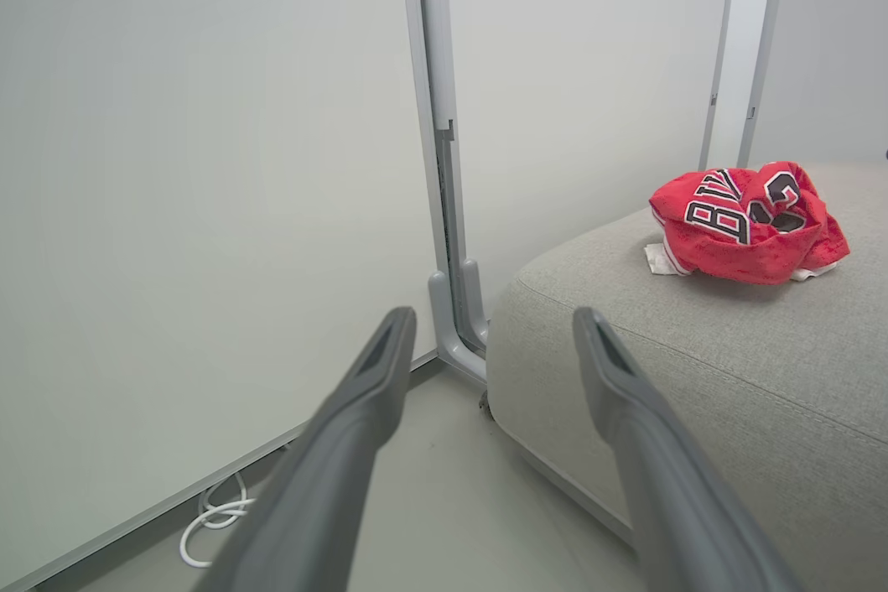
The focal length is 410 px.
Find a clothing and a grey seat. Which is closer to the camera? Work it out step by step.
Clothing: at (751, 227), depth ≈ 36.2 cm
Grey seat: at (848, 380), depth ≈ 30.2 cm
Comparison: 30.2 < 36.2
Closer to the camera: grey seat
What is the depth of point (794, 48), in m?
1.030
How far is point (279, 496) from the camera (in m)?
0.058
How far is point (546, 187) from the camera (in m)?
0.914
